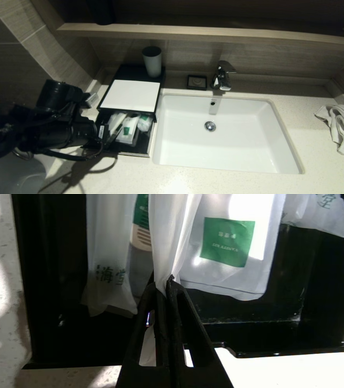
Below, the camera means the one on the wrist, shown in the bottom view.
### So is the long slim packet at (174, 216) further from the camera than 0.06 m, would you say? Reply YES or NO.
YES

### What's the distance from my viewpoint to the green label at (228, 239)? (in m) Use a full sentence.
The green label at (228, 239) lies at roughly 0.163 m from the camera.

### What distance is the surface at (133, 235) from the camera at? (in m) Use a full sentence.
Seen from the camera, the surface at (133, 235) lies at a depth of 0.160 m.

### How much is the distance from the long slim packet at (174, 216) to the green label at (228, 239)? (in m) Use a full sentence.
Going straight from the long slim packet at (174, 216) to the green label at (228, 239) covers 0.045 m.

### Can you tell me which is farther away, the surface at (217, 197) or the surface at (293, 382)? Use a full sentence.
Of the surface at (217, 197) and the surface at (293, 382), the more distant from the viewpoint is the surface at (293, 382).

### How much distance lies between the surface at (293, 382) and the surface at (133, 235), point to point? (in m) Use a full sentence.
From the surface at (293, 382) to the surface at (133, 235) it is 0.208 m.

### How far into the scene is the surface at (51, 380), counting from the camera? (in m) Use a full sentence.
The distance from the camera to the surface at (51, 380) is 0.196 m.

